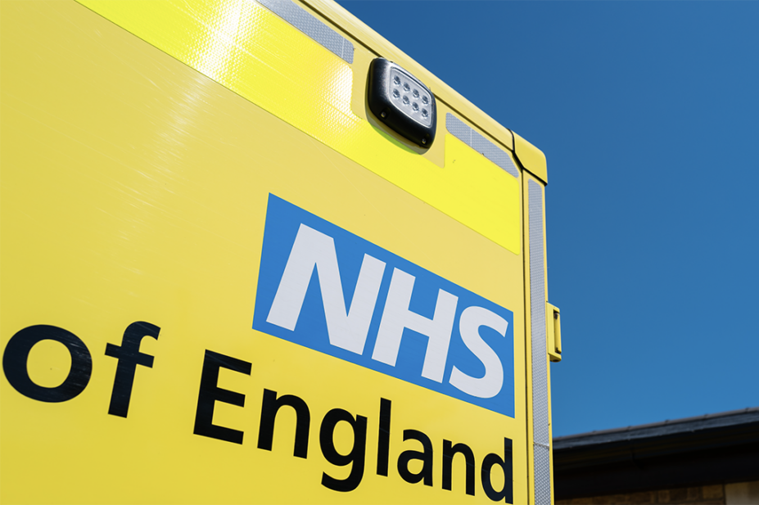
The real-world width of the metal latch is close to 0.04m.
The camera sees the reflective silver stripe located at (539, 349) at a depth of 2.17m.
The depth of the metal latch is 2.27m.
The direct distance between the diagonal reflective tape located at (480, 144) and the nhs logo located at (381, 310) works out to 0.60m.
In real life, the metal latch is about 0.14m long.
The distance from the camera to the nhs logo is 1.83m.
